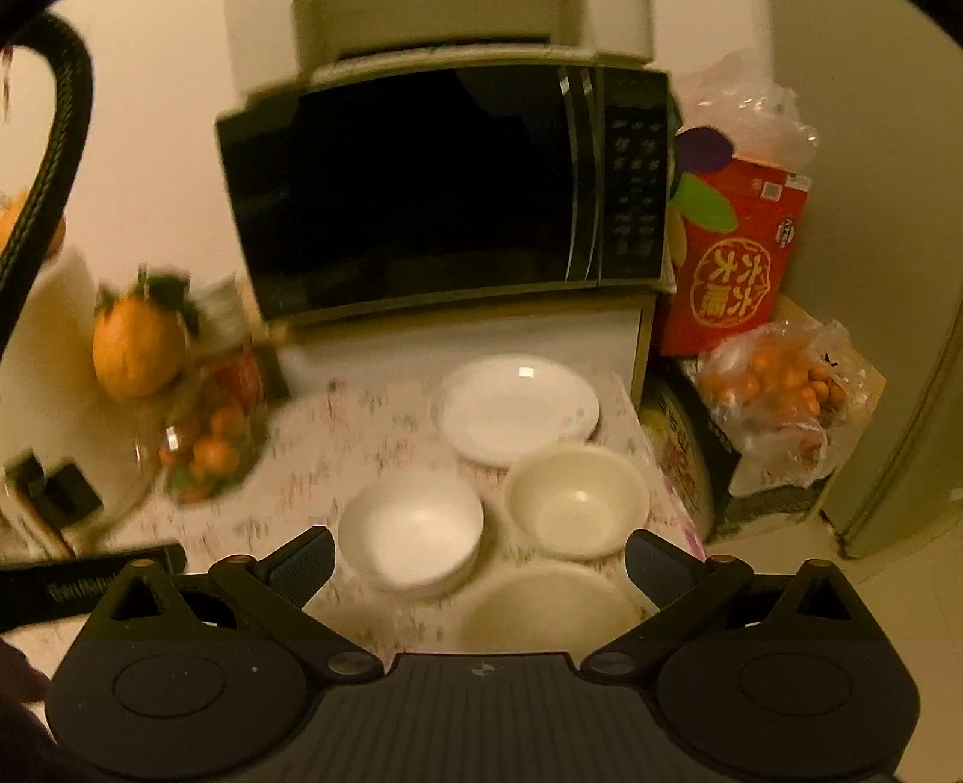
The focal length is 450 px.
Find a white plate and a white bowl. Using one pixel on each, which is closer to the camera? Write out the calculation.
White plate: at (496, 409), depth ≈ 45.7 cm
White bowl: at (576, 499), depth ≈ 35.5 cm
Compare the depths: 35.5 < 45.7
Closer: white bowl
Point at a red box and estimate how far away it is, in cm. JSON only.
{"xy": [730, 276], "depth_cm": 56.1}
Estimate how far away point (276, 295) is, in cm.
39.3
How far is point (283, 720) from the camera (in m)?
0.041
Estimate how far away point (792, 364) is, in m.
0.500
